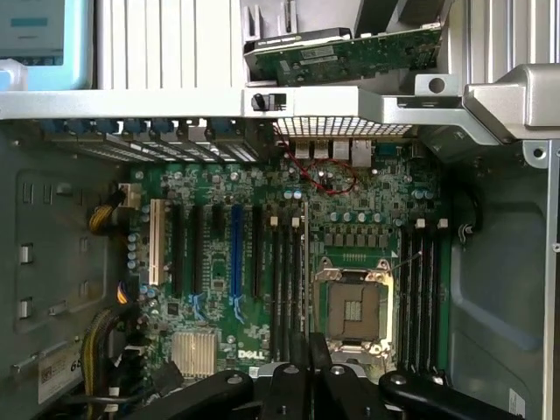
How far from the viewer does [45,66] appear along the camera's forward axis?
346 millimetres

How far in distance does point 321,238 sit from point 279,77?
0.159 m

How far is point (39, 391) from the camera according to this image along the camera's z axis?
25.6cm

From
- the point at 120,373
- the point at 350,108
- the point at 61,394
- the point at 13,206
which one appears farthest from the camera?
the point at 120,373

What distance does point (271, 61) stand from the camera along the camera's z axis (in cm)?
29.7

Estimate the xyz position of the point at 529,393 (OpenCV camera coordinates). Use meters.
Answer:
(0.152, 0.109, 0.207)

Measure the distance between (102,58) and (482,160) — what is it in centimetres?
38.9

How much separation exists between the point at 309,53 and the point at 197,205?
0.582 ft

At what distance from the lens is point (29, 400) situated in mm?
246

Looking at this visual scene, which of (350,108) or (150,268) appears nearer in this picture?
(350,108)

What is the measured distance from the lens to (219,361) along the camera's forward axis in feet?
1.149

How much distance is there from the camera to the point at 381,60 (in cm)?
29.7

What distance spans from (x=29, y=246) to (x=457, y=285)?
0.356 meters

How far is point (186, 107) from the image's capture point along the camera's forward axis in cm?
19.7

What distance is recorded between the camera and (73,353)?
0.290 metres

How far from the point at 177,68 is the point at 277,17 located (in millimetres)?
120

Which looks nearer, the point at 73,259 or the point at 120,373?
the point at 73,259

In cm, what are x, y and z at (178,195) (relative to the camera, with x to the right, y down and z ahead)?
(-10.4, -1.9, 35.5)

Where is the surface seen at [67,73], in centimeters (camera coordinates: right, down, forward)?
(-21.4, -14.3, 34.5)

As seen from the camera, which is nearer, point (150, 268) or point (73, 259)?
point (73, 259)

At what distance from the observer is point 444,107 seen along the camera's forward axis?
0.199m

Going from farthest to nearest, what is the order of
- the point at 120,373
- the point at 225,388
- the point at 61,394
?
the point at 120,373 → the point at 61,394 → the point at 225,388

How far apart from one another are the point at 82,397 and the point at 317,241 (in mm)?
243
